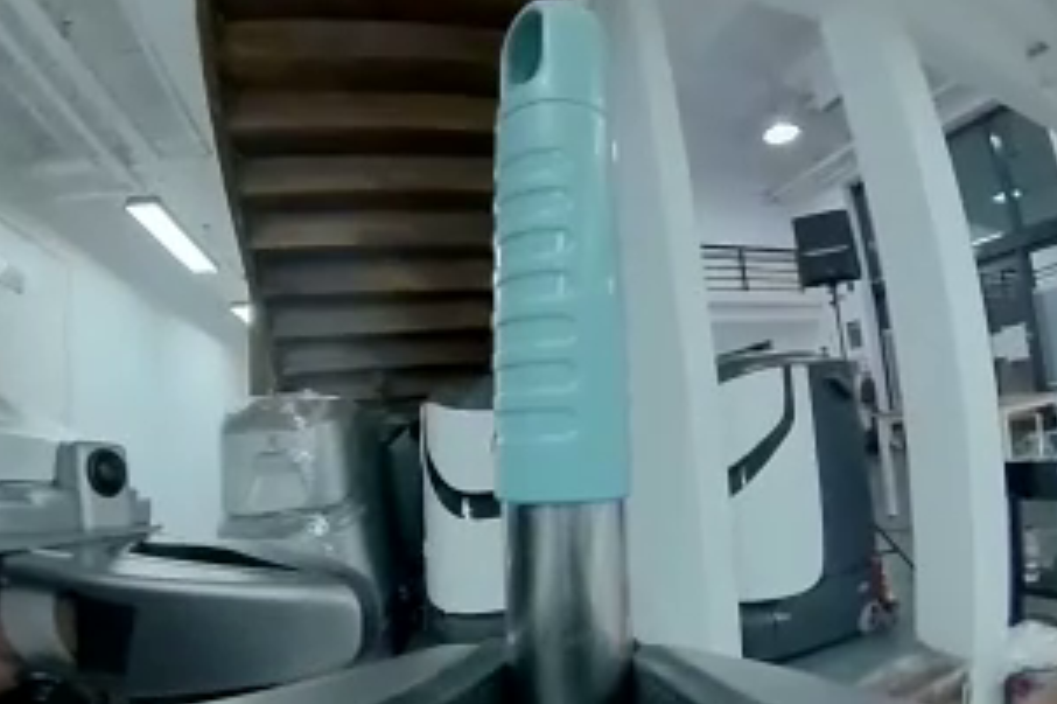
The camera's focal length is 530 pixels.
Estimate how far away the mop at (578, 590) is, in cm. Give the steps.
Physical size ≈ 2.0 cm
Edges: (510, 593), (625, 589)
Apparent size = √((625 − 510)² + (593 − 589)²) = 115 px
Depth = focal length × physical size / apparent size = 530 × 2.0 / 115 = 9.2 cm
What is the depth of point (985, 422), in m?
1.392
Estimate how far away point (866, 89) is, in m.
1.578
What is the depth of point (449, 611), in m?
1.752
